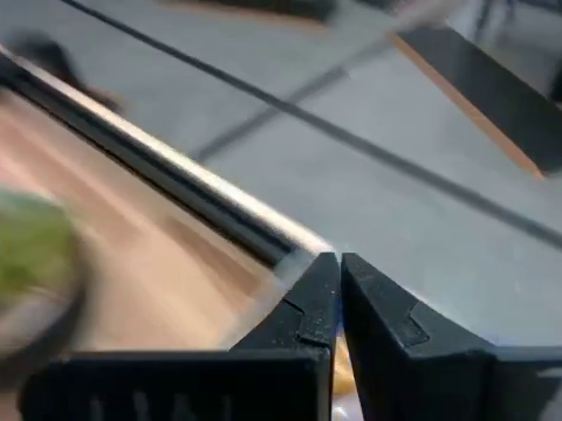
- Pixel (98, 75) is how far from the camera? Give it in m. Roughly is fine. Leave out the unit.
= 2.1
- Next: depth of pixel (232, 19) minus depth of pixel (383, 197). Give it in m. Roughly is fine. Leave out the unit.
= 1.1
- Find the depth of pixel (312, 39). Give it in m. Roughly is fine. Leave out the unit.
= 2.4
- How far does the camera sit from pixel (256, 118)? Give it in m. Roughly is fine. Leave out the unit.
= 1.8
- Which of pixel (221, 184) and pixel (185, 319) is the camera farther from?
= pixel (221, 184)
